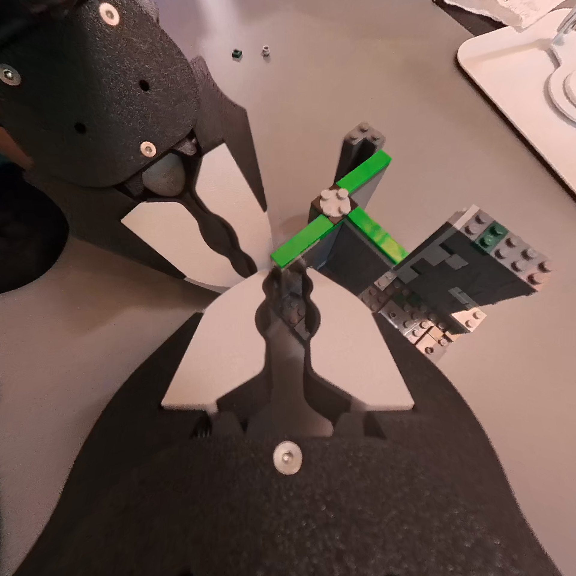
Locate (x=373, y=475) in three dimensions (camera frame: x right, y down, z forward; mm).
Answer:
(17, 36, 47)

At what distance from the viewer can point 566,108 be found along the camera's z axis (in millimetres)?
215

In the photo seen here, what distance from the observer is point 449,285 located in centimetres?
14.1

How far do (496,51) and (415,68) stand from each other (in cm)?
8.3

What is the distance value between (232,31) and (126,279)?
28.5 cm

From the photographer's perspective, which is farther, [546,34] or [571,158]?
[546,34]

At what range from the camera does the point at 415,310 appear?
0.171m

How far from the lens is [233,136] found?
0.397 ft

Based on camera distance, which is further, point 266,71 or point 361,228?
point 266,71

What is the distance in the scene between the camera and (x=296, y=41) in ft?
0.832

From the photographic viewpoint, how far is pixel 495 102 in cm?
22.4

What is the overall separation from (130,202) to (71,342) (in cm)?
12.7

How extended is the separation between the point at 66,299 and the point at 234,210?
0.152 m

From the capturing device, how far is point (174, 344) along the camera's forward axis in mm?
81

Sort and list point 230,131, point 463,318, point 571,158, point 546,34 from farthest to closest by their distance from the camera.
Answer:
point 546,34, point 571,158, point 463,318, point 230,131

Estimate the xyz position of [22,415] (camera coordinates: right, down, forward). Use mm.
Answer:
(-175, 83, 159)

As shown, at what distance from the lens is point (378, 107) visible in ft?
0.750
